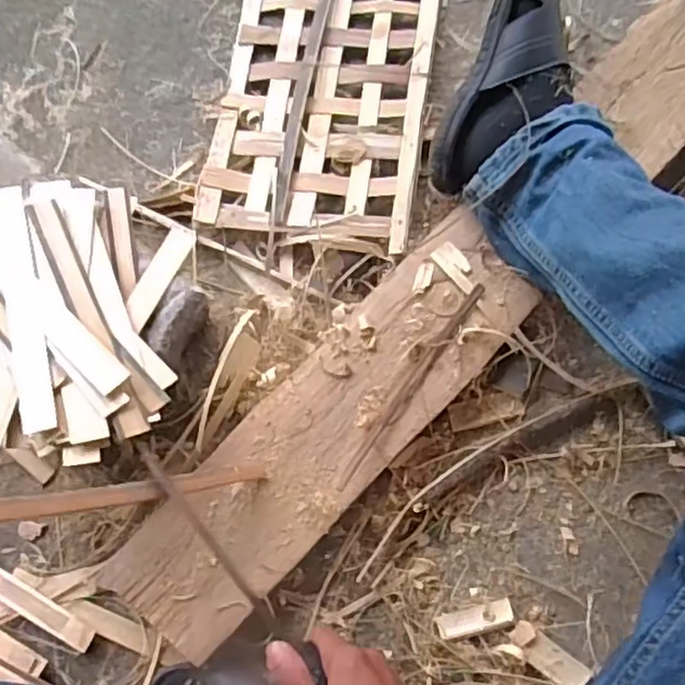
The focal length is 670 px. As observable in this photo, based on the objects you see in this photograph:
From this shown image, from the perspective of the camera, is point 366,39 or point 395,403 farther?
point 366,39

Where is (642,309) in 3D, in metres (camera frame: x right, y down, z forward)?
(0.224, -0.023, 0.491)

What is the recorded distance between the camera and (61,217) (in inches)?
24.31

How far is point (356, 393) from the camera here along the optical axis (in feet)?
2.03

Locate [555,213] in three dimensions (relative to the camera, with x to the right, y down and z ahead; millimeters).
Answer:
(181, -106, 571)

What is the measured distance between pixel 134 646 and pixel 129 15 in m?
0.71

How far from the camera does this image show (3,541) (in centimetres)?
66.5

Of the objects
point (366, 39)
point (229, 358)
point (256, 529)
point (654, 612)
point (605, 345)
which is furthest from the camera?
point (366, 39)

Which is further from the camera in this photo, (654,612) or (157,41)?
(157,41)

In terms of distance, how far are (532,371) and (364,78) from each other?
0.38 meters

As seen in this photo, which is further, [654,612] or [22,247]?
[22,247]

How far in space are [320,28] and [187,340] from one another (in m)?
0.38

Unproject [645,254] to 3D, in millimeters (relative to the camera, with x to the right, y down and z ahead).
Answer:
(224, -63, 491)

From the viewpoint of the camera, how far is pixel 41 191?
62.8cm

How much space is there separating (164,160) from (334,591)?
503 millimetres

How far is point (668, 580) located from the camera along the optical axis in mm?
392

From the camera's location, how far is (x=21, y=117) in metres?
0.82

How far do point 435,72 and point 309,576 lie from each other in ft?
1.87

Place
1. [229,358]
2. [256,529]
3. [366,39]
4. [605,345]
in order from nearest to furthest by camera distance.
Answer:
[605,345], [256,529], [229,358], [366,39]

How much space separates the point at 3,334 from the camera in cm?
57.5

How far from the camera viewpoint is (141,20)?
2.768 feet

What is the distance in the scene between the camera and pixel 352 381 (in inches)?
24.57

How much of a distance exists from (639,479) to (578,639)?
0.16 metres
